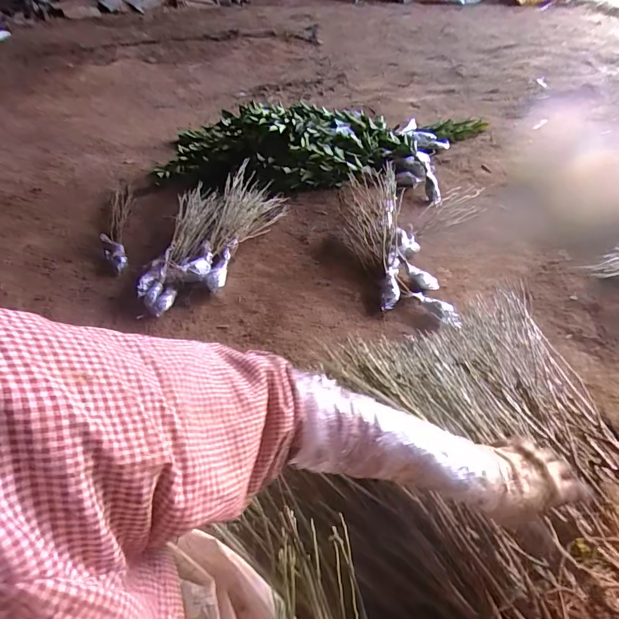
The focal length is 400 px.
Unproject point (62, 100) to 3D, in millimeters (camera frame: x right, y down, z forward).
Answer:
(-1259, -1061, 2059)

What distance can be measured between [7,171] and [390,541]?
6.186ft

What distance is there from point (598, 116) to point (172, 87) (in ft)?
7.55

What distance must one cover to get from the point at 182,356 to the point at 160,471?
8.3cm

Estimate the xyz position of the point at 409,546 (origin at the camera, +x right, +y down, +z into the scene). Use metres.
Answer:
(0.136, 0.320, 0.547)

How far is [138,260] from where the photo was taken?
4.393 feet

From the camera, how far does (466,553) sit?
474 mm

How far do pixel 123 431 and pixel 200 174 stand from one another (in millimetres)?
1604

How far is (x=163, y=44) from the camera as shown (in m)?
2.38

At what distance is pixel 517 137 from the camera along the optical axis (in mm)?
2101

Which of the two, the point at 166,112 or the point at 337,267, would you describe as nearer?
the point at 337,267

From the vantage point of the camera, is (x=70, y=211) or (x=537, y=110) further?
(x=537, y=110)

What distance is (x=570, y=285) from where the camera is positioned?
1.35m

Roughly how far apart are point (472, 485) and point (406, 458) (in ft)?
0.22

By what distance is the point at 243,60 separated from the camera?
232.3 centimetres

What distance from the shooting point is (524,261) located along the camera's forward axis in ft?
4.66

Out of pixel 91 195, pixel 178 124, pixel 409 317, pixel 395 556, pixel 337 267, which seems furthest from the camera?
pixel 178 124

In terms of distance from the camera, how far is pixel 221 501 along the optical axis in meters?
0.24

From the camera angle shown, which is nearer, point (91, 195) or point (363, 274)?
point (363, 274)

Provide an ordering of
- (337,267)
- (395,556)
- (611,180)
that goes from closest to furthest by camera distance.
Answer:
(395,556), (337,267), (611,180)

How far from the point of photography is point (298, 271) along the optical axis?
138.5cm

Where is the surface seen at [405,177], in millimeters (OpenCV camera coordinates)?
(406, -560, 1718)

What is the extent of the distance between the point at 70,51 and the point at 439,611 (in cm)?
288.4
